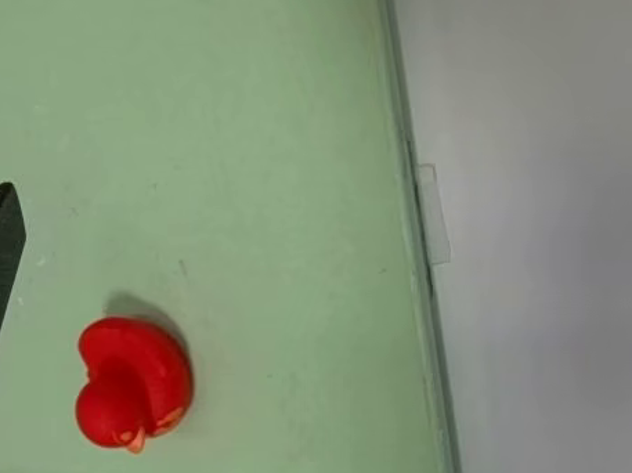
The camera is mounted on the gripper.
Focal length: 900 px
* **true width of the red rubber duck:** 1.6in
* **true distance the green tray @ column 115, row 49 to the red rubber duck @ column 133, row 401:** 5.3in
